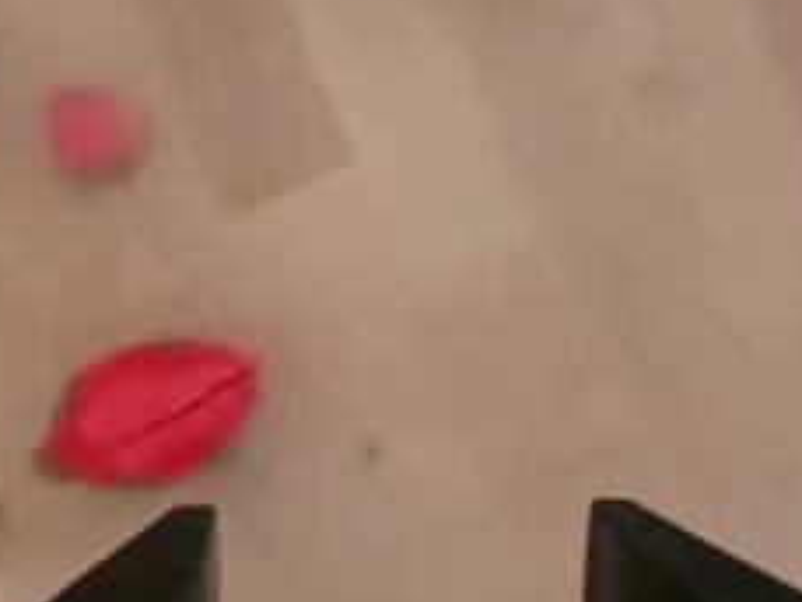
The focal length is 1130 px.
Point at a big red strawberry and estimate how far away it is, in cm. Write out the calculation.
Position in the image: (152, 407)
Opposite edges: (54, 414), (250, 414)
Apparent size = 250 - 54 = 196 px
Actual size: about 6.1 cm
Distance = focal length * actual size / apparent size = 1130 * 6.1 / 196 = 35.2 cm
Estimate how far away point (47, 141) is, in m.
0.387
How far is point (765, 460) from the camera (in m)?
0.372
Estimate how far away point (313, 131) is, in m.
0.380
